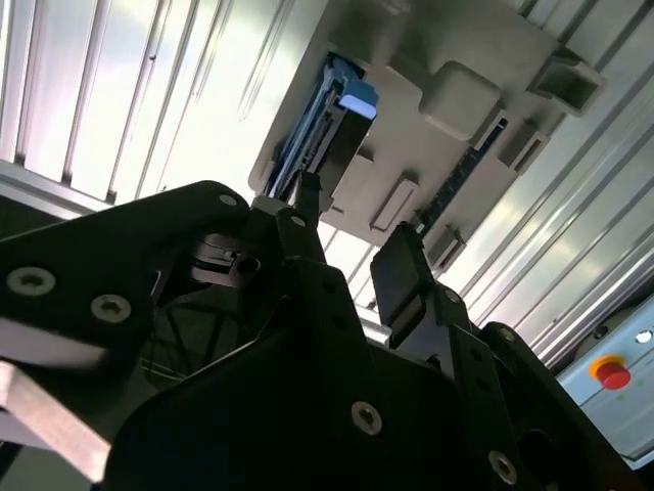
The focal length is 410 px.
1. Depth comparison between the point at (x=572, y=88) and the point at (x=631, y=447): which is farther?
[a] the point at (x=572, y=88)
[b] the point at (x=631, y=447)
b
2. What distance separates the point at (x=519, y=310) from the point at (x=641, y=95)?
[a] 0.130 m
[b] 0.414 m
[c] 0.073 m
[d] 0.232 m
d
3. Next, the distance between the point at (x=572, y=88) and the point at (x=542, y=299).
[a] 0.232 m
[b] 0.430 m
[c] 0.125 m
a
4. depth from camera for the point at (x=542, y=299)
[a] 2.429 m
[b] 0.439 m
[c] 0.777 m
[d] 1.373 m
b
